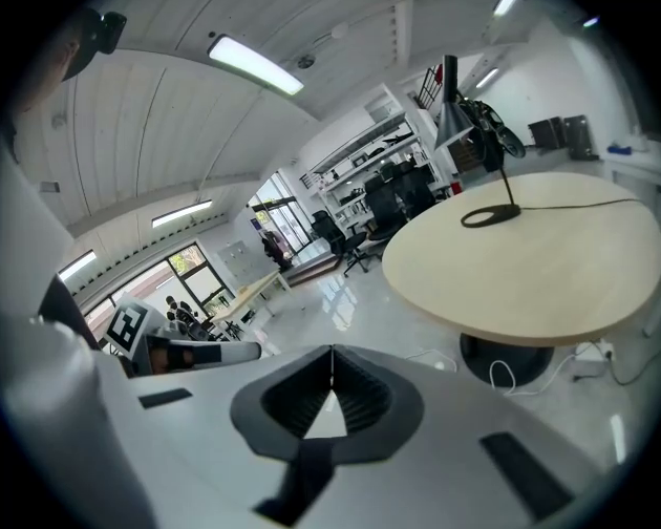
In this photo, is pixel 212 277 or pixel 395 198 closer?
pixel 395 198

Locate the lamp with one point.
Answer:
(453, 123)

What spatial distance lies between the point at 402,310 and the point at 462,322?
46.89 inches

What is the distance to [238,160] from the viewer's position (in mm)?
2430

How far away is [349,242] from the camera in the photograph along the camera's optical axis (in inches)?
97.93

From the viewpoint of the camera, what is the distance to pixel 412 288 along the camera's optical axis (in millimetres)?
360

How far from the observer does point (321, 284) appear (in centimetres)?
297.0

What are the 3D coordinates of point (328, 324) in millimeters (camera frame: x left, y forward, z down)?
(19, 1732, 690)

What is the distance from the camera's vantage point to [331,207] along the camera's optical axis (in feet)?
9.052

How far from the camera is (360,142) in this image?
2308mm

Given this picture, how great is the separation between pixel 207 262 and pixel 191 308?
1285 mm

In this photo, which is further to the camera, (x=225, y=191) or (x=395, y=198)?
(x=225, y=191)

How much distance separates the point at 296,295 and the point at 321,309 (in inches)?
49.66

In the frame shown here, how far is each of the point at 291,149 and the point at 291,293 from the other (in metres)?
2.927

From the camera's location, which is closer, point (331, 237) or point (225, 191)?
point (331, 237)

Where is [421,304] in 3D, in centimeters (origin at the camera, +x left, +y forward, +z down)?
(-19.1, 29.9, 8.5)

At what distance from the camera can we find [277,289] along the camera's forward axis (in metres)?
4.557

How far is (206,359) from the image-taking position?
0.433 ft
